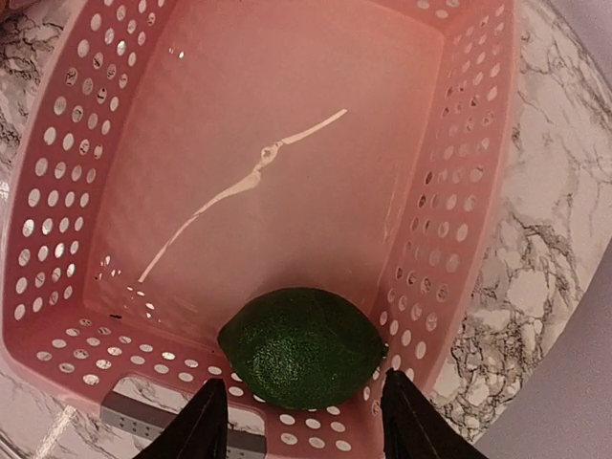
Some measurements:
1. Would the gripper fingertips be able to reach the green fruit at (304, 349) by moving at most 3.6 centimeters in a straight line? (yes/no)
no
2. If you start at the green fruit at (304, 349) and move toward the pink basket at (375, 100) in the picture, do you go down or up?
up
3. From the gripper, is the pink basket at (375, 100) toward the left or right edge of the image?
right
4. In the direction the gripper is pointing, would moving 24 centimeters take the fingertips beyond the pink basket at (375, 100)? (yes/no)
yes
